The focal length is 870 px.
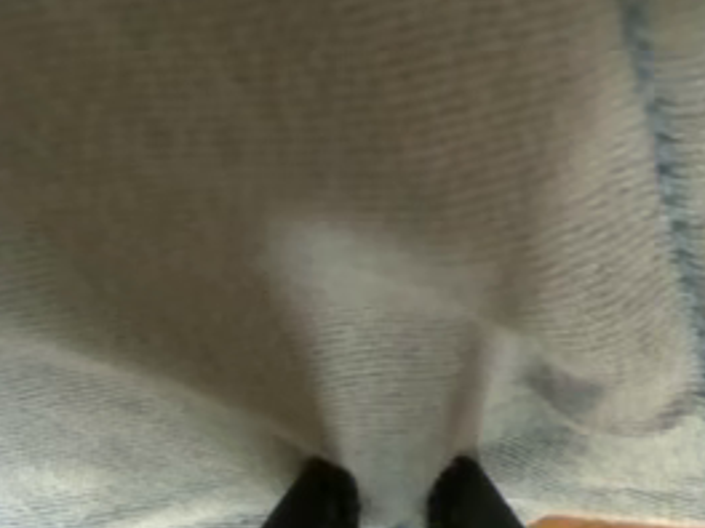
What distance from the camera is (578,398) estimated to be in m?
0.09

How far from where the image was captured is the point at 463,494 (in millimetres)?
83

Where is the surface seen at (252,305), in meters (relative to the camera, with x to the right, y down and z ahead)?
(-0.009, 0.004, 0.079)

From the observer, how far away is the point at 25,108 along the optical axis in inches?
2.46

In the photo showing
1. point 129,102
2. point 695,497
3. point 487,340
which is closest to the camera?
point 129,102

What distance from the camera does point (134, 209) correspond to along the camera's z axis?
70 mm

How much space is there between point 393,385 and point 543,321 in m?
0.02

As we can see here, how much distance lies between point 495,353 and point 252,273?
0.03m

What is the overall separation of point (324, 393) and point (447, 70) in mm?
39

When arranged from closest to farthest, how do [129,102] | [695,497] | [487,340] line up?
1. [129,102]
2. [487,340]
3. [695,497]

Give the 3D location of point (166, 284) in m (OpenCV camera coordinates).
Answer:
(-0.016, 0.002, 0.077)

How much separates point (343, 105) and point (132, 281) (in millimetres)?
26

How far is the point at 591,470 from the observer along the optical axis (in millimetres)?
101

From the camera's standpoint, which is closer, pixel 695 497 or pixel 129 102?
pixel 129 102

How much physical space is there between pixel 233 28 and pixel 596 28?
2.6 centimetres

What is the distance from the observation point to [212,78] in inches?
2.40

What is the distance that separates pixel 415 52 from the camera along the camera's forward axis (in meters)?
0.06

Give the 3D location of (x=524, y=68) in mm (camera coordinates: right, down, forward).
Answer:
(12, -14, 61)

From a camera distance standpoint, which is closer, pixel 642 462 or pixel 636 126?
pixel 636 126

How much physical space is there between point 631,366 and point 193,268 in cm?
4.4

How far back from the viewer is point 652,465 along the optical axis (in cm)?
10.0

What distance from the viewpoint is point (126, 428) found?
0.09m

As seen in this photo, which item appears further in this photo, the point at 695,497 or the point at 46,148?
the point at 695,497
